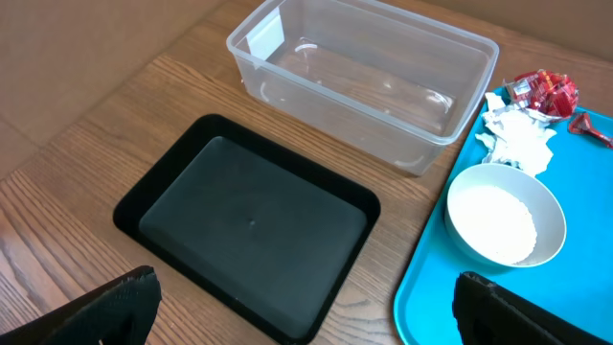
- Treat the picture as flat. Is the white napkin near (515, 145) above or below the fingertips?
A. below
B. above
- B
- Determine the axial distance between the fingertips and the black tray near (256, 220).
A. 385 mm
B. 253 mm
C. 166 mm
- B
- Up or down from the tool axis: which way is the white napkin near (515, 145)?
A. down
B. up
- A
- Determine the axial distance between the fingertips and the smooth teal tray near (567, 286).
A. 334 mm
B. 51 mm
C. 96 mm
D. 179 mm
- D
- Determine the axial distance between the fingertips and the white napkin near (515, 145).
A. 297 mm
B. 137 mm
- A
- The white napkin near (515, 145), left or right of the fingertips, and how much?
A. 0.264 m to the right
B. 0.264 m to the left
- A
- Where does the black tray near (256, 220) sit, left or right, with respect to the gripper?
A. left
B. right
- A
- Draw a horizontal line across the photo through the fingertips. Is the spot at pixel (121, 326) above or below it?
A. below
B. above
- A
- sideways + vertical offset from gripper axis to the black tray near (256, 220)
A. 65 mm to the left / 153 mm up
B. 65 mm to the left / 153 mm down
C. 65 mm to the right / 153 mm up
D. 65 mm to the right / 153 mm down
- B
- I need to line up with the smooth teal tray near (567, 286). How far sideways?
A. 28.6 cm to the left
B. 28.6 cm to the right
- B
